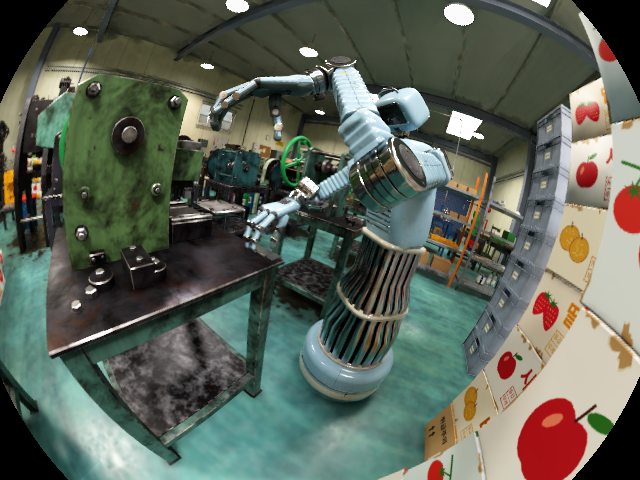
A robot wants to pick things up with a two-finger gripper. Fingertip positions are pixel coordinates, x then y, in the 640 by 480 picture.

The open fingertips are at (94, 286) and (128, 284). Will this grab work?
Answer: No

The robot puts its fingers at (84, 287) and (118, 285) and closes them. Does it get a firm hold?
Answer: Yes

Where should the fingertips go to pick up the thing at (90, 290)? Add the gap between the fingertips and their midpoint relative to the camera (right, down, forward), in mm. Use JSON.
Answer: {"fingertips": [[81, 291], [116, 276]], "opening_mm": 85, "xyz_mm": [-403, 80, 223]}

